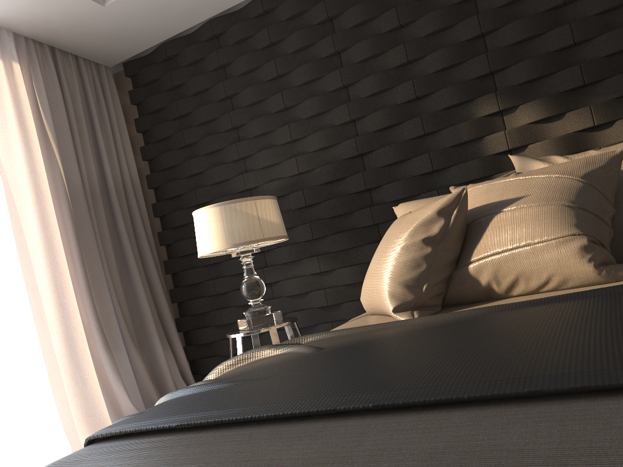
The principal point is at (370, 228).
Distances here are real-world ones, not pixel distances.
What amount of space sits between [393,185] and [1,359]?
2.12 metres

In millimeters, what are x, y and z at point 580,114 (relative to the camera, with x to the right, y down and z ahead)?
(981, -530, 2494)

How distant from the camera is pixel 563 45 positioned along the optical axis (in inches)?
98.9

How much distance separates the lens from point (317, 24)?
3069mm

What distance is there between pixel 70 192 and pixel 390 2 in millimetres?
2146

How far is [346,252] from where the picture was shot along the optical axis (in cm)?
308

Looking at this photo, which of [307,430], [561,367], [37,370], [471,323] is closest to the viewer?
[561,367]

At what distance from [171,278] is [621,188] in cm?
293

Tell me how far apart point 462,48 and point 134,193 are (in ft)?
7.70

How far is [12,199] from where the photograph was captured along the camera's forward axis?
2.80m

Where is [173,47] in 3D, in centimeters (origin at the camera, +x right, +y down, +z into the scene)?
(-129, -118, 350)

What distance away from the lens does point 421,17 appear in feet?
9.17

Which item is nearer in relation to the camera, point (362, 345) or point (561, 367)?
point (561, 367)

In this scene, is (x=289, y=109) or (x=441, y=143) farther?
(x=289, y=109)

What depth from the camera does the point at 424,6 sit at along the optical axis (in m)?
2.81

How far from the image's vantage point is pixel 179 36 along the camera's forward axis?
3.58 metres

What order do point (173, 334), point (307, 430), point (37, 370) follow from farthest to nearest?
point (173, 334) > point (37, 370) > point (307, 430)

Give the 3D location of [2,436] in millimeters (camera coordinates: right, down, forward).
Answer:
(-1736, 981, 2522)

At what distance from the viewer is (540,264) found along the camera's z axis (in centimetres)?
157

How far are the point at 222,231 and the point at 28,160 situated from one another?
4.26 ft

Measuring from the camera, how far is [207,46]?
3.41 m

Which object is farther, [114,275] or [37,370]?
[114,275]

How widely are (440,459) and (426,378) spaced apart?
0.22m
